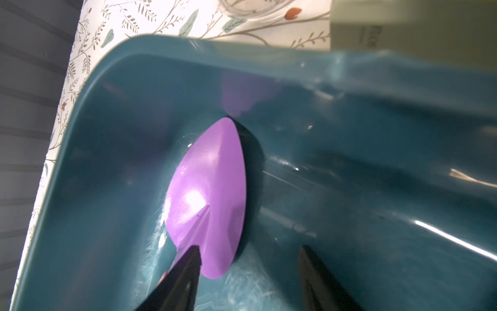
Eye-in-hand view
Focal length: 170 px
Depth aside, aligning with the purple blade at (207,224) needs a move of 2.5 centimeters left and 0.5 centimeters up.
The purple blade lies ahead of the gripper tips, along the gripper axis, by 1.5 centimeters.
